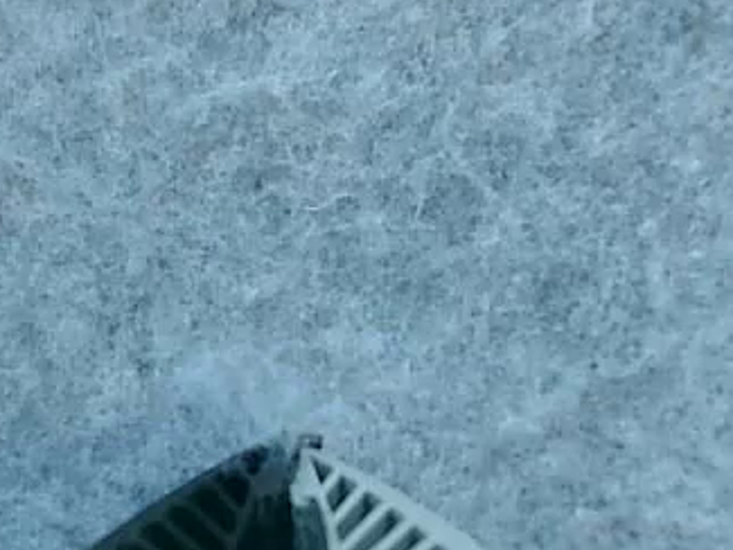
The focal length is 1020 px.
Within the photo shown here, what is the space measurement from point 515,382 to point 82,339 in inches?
2.34

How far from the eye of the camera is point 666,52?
5.32 inches

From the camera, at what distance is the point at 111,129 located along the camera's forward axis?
0.14 meters

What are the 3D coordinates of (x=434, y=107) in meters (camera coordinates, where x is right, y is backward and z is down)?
(0.009, -0.138, -0.022)

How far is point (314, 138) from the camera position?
0.14 metres

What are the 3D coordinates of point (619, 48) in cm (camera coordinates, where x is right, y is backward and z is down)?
(3.3, -13.6, -3.0)

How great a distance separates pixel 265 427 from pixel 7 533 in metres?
0.04

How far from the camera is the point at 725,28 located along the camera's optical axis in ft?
0.44

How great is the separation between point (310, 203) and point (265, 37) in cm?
2.4

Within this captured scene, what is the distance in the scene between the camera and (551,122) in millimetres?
136

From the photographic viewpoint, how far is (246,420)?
0.447 feet

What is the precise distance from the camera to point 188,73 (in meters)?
0.14

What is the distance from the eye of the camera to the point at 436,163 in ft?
0.45

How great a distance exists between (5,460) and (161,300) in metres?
0.03

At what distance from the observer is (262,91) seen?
140mm

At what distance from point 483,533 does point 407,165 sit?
4.9 cm

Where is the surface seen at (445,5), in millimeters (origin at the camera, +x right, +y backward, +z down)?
(11, -139, -36)

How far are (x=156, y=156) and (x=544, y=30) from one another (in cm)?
5.5
